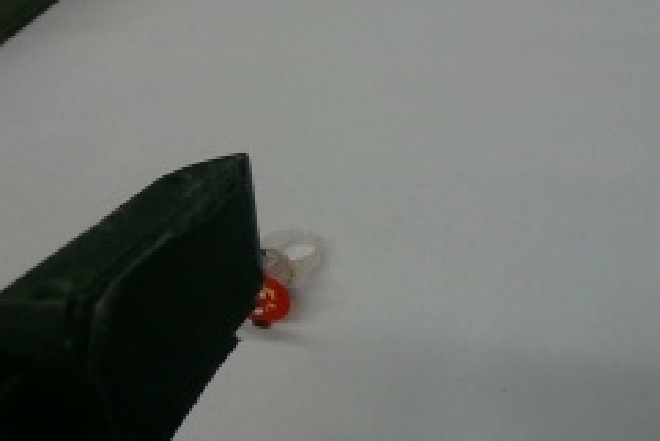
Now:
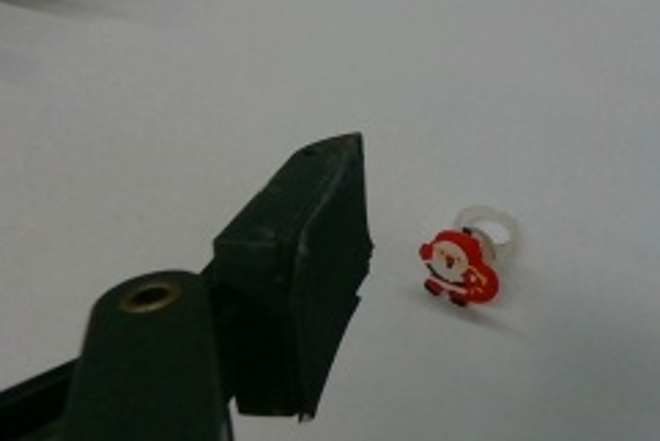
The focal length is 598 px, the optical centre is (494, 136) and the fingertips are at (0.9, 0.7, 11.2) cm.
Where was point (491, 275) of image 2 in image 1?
[279, 288]
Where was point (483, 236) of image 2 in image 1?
[278, 255]
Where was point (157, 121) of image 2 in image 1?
out of view
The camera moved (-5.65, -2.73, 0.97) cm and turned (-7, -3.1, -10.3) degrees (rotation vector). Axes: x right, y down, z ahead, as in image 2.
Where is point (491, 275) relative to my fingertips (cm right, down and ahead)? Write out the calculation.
In image 1: (279, 288)
Lens distortion: small
Without the rotation = (279, 288) rotated by (7, 3.1, 10.3) degrees = (302, 174)
Disparity in x = 302 − 491 = -189 px
Pixels from centre = 302 − 494 = -192 px
Depth = (focal length × move right − pixels from centre × move ahead) ÷ disparity = (598 × (-5.65) − (-192) × 0.97) ÷ (-189) = (-3378.7 − (-186.24)) ÷ (-189) = -3192.46 ÷ (-189) = 16.9 cm
Right of the camera = (x − centre x) × depth ÷ focal length = (491 − 494) × 16.9 ÷ 598 = -0.1 cm
Down from the camera = (y − centre y) × depth ÷ focal length = (275 − 136) × 16.9 ÷ 598 = 3.9 cm
Offset = (right, down, depth) − fingertips = (-0.1, 3.9, 16.9) − (0.9, 0.7, 11.2) = (-1.0, 3.2, 5.7) cm
Between the fingers? no
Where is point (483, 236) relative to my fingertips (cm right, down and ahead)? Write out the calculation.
In image 1: (278, 255)
Lens distortion: small
Without the rotation = (278, 255) rotated by (7, 3.1, 10.3) degrees = (306, 143)
Disparity in x = 306 − 483 = -177 px
Pixels from centre = 306 − 494 = -188 px
Depth = (focal length × move right − pixels from centre × move ahead) ÷ disparity = (598 × (-5.65) − (-188) × 0.97) ÷ (-177) = (-3378.7 − (-182.36)) ÷ (-177) = -3196.34 ÷ (-177) = 18.1 cm
Right of the camera = (x − centre x) × depth ÷ focal length = (483 − 494) × 18.1 ÷ 598 = -0.3 cm
Down from the camera = (y − centre y) × depth ÷ focal length = (236 − 136) × 18.1 ÷ 598 = 3.0 cm
Offset = (right, down, depth) − fingertips = (-0.3, 3.0, 18.1) − (0.9, 0.7, 11.2) = (-1.2, 2.3, 6.9) cm
Between the fingers? no
